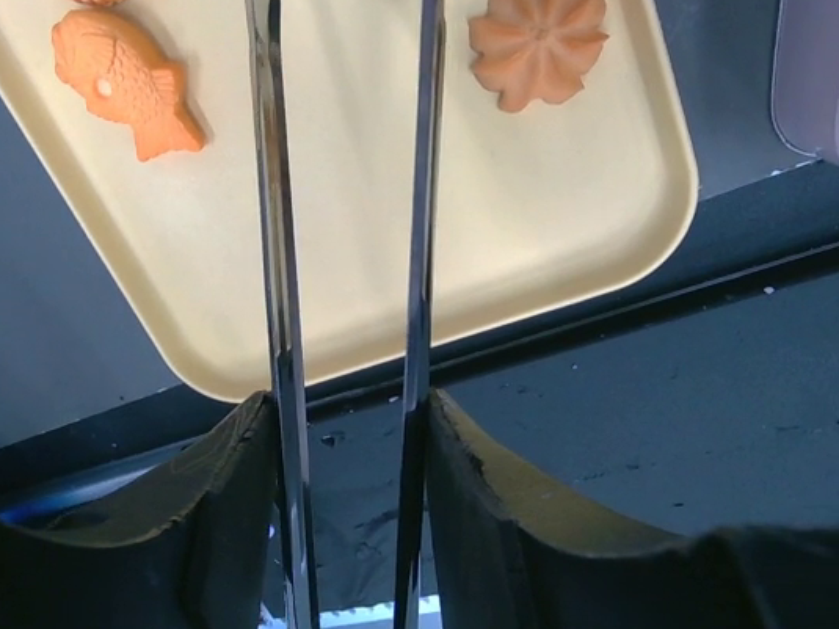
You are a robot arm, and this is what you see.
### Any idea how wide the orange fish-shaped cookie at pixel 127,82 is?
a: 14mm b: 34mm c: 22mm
b: 34mm

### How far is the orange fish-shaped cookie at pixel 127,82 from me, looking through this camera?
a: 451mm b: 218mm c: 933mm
b: 218mm

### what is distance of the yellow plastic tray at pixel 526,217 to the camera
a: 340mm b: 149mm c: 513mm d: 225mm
d: 225mm

